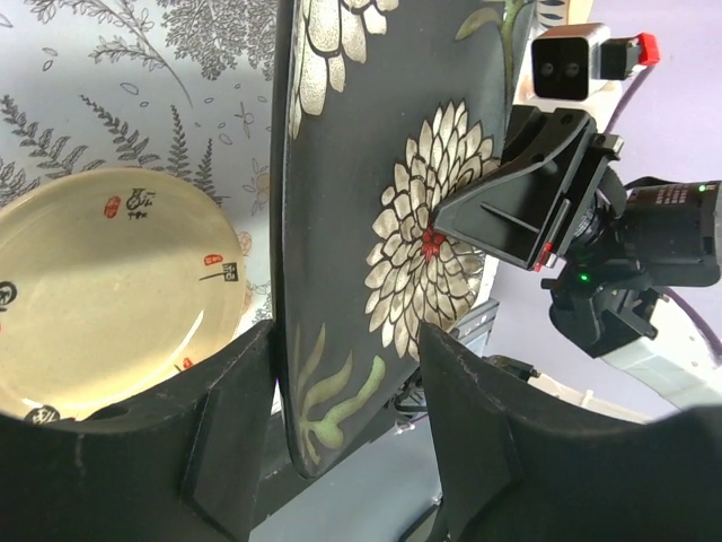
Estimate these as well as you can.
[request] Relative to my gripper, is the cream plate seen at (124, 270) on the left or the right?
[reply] left
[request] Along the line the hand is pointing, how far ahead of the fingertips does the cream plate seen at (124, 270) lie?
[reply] 64 millimetres
